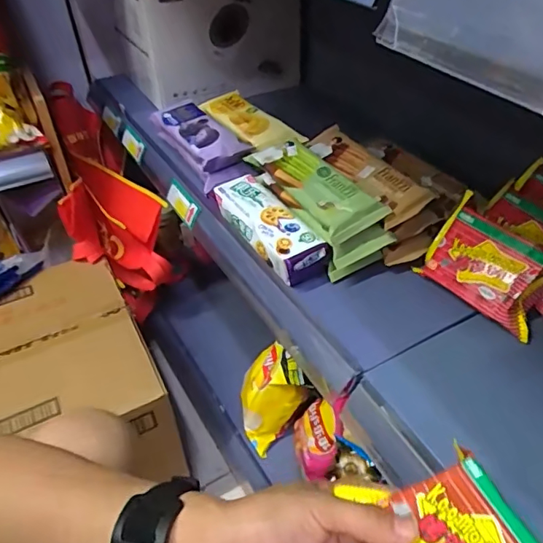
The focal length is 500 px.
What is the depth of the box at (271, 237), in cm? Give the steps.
Edge pixels: (225, 183), (318, 276)
Physical size: about 16.0 cm
Apparent size = sqrt((318 - 225)^2 + (276 - 183)^2) = 132 px
Depth = focal length * physical size / apparent size = 500 * 16.0 / 132 = 60.6 cm
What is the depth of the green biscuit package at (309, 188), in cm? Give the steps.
Edge pixels: (273, 146), (364, 231)
Physical size: about 15.0 cm
Apparent size = sqrt((364 - 273)^2 + (231 - 146)^2) = 125 px
Depth = focal length * physical size / apparent size = 500 * 15.0 / 125 = 60.0 cm
